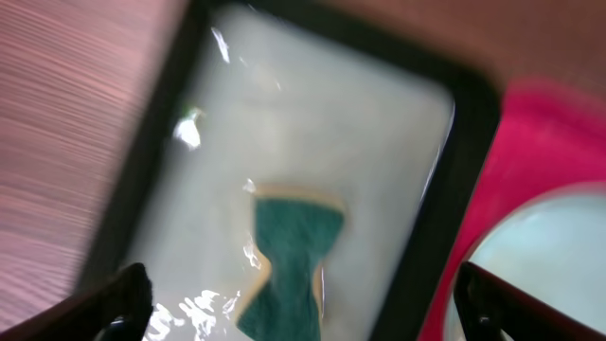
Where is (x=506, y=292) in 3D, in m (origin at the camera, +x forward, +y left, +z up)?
(0.073, -0.049, -0.029)

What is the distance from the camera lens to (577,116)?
0.210 m

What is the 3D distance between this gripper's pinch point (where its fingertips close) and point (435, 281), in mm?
114

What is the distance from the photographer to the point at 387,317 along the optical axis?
0.202 meters

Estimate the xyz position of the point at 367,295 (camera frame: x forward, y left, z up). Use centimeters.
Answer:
(21.0, -4.4, -8.4)

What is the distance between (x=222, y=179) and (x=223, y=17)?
0.106 meters

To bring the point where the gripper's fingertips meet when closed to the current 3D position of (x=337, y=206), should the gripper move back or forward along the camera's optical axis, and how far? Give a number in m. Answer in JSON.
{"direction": "forward", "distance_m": 0.113}

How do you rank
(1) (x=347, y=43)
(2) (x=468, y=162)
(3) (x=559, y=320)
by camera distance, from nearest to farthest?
(3) (x=559, y=320)
(2) (x=468, y=162)
(1) (x=347, y=43)

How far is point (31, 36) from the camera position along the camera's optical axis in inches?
7.79

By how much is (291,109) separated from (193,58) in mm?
72

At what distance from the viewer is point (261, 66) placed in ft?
0.664

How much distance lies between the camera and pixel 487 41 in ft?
0.707

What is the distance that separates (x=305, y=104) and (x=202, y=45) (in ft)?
0.253

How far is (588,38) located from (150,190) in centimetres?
32.5

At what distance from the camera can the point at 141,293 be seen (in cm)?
9.1

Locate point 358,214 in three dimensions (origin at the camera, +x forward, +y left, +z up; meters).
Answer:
(0.208, -0.037, -0.029)

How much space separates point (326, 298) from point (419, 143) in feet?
0.405

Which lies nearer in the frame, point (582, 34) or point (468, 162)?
point (468, 162)

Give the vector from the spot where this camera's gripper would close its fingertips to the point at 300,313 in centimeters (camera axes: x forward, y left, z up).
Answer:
(9.8, 0.1, -5.5)

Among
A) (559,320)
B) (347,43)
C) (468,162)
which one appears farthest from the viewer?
(347,43)

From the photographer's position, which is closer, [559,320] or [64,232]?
[559,320]

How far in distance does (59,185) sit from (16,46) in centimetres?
9.3

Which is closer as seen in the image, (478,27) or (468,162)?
(468,162)

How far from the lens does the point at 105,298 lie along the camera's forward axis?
0.074 metres

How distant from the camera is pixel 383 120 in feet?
0.682

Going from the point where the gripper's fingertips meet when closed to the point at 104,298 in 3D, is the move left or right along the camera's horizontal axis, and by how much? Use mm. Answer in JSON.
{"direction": "left", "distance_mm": 48}

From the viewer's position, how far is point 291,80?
0.204 metres
